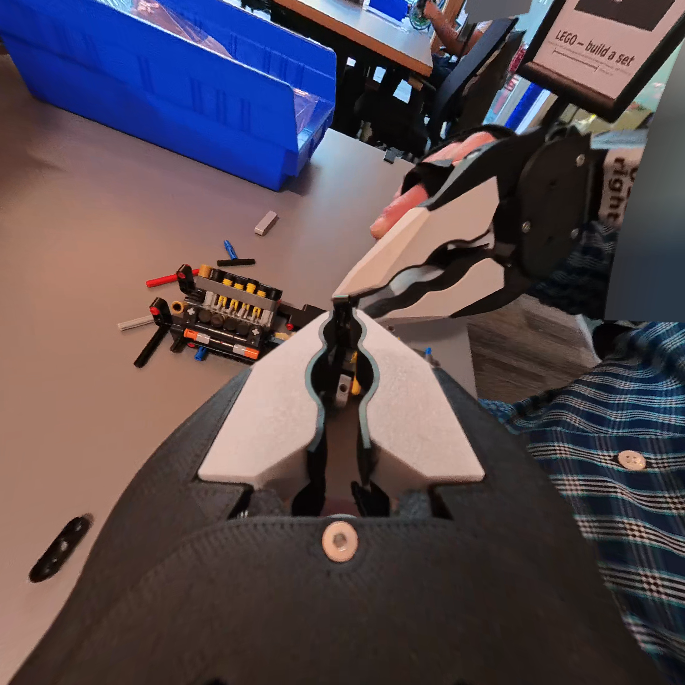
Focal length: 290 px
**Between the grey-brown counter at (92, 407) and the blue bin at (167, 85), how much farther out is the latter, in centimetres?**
10.8

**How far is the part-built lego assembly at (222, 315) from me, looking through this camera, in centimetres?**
17.8

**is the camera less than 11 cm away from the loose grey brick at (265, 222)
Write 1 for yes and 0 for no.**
0

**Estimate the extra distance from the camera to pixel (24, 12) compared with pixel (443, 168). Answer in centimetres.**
9.1

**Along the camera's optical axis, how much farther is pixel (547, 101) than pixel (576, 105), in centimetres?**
253.9

